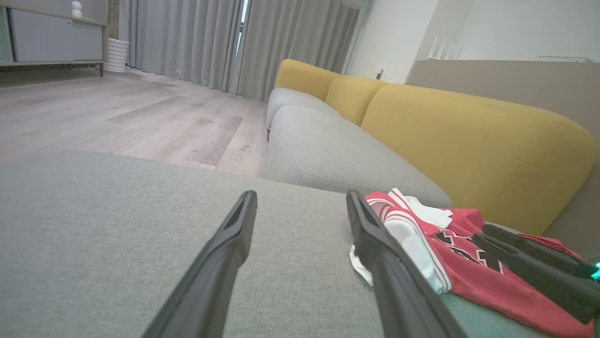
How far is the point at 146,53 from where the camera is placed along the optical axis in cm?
292.0

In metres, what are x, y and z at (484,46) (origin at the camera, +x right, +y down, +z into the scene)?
(1.223, -0.885, 1.461)

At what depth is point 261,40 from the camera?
307.9 centimetres

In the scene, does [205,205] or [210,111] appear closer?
[205,205]

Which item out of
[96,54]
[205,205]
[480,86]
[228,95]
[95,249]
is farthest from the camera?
[228,95]

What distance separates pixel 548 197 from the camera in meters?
0.657

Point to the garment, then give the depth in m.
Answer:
[487, 286], 0.254 m

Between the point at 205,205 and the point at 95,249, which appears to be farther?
the point at 205,205

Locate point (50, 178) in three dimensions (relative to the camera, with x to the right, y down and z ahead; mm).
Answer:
(-294, -2, 256)

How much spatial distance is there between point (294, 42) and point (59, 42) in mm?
2471

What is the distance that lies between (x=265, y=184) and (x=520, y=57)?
1.699 meters

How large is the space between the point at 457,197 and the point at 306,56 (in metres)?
3.092

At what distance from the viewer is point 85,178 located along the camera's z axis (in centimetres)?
27.3

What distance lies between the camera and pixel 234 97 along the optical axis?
2.987 meters

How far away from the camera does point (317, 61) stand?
328.2 cm

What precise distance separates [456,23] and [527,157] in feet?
5.177

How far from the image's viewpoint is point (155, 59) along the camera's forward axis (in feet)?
9.749

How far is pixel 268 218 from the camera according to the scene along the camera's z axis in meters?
0.292
